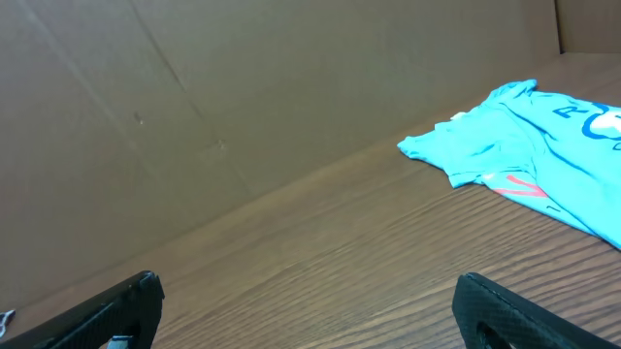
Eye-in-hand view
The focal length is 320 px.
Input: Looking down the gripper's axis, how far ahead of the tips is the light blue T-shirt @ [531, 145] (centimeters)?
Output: 30.8
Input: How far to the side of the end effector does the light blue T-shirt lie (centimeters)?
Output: right by 28.4
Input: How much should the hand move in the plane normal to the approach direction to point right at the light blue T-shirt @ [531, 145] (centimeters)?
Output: right by 28.4 and down by 6.3
